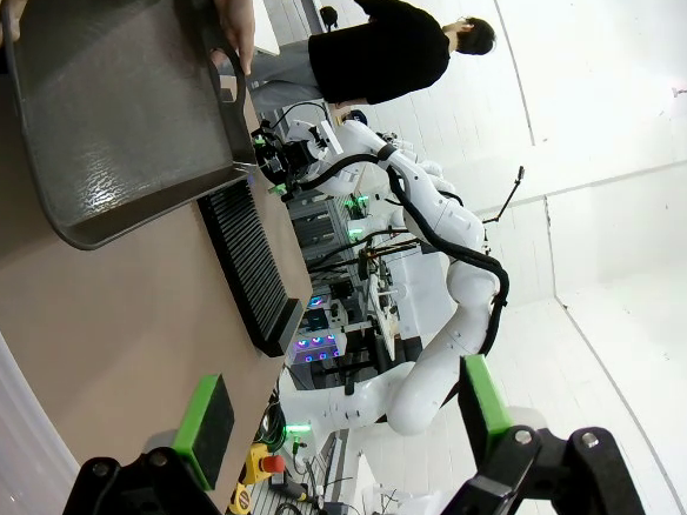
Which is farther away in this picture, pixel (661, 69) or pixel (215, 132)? Pixel (661, 69).
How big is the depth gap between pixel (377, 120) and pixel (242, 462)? 328.9 centimetres.
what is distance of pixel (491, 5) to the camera 334.4 centimetres.
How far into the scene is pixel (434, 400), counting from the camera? 94.0 centimetres.
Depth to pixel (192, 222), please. 62.2 centimetres.
